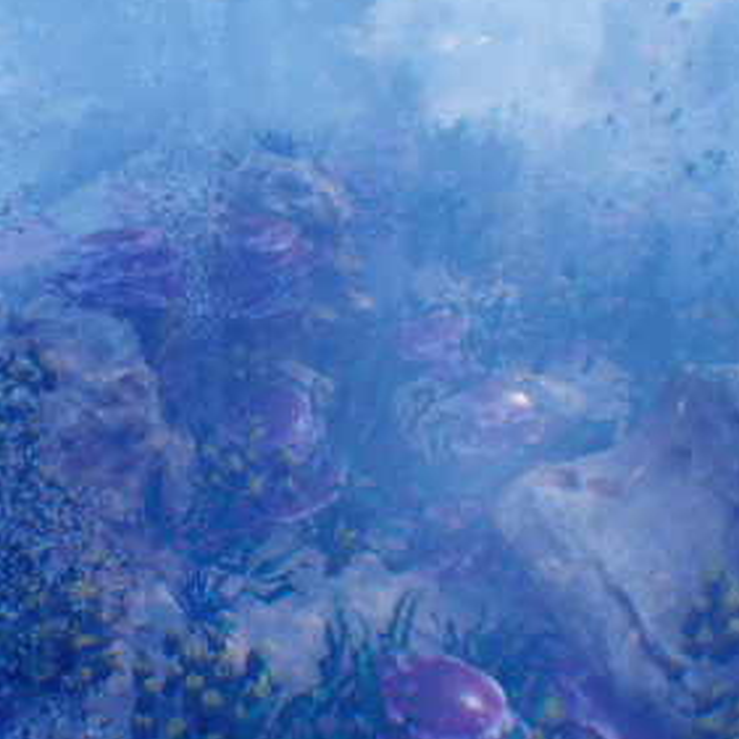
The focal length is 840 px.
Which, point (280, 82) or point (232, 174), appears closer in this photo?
point (232, 174)

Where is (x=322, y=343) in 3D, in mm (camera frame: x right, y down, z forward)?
(-647, -379, 10622)

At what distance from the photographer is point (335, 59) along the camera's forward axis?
21.8 m

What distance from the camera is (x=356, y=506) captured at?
9287mm

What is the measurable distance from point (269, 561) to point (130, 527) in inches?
52.6

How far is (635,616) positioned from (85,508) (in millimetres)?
4688

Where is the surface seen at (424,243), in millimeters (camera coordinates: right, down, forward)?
(747, -1942, 12756)

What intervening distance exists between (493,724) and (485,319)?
232 inches

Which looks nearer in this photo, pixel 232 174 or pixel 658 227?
pixel 232 174

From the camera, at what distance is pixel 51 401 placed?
728 cm

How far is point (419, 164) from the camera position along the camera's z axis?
1537 centimetres

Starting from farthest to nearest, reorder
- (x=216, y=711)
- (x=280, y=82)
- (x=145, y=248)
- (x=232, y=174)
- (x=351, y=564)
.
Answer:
(x=280, y=82) > (x=232, y=174) > (x=351, y=564) > (x=145, y=248) > (x=216, y=711)

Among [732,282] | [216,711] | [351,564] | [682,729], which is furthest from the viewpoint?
[732,282]

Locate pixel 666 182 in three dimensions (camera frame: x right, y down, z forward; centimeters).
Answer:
(560, -377, 1734)

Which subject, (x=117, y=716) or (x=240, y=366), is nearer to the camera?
(x=117, y=716)

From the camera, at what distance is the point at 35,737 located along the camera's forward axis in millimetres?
6654

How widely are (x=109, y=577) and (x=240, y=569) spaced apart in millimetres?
1196

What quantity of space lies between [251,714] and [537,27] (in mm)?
34349

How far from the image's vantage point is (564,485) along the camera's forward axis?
877 centimetres

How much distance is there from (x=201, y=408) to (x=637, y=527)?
455 centimetres

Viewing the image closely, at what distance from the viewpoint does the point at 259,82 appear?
21578 millimetres

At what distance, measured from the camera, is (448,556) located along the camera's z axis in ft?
30.4

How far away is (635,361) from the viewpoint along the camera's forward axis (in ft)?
38.4
